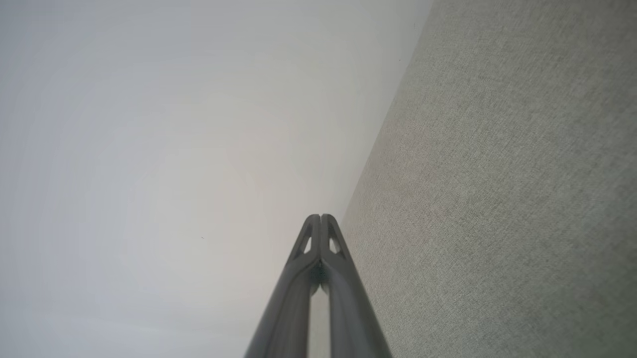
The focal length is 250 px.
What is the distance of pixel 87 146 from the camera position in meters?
0.462

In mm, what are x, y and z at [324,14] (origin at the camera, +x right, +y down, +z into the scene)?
(13, -298, 434)

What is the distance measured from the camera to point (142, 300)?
26.51 inches

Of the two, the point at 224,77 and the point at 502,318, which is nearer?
the point at 502,318

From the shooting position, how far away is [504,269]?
0.469 feet

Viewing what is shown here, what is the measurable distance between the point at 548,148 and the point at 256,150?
0.473m

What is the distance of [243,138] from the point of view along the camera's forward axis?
0.509 meters

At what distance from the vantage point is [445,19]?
0.867ft

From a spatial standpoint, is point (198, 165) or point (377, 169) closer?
point (377, 169)

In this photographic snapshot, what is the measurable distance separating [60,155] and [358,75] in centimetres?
61.3

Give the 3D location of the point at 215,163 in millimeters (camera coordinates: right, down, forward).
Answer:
(-219, -34, 527)

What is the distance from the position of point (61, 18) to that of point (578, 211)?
650mm

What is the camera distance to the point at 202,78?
17.63 inches

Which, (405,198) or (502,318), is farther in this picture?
(405,198)

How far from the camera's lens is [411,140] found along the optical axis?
10.72 inches

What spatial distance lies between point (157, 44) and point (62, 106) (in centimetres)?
21.5

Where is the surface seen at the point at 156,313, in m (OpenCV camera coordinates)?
(-0.475, 0.395, 0.708)

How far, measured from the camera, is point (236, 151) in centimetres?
52.0

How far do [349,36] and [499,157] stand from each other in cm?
39.6

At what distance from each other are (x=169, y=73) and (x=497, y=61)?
0.485 metres

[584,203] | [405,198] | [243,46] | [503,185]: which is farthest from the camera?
[243,46]

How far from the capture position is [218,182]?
0.548 metres

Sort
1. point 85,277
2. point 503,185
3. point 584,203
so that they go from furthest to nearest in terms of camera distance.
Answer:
point 85,277, point 503,185, point 584,203
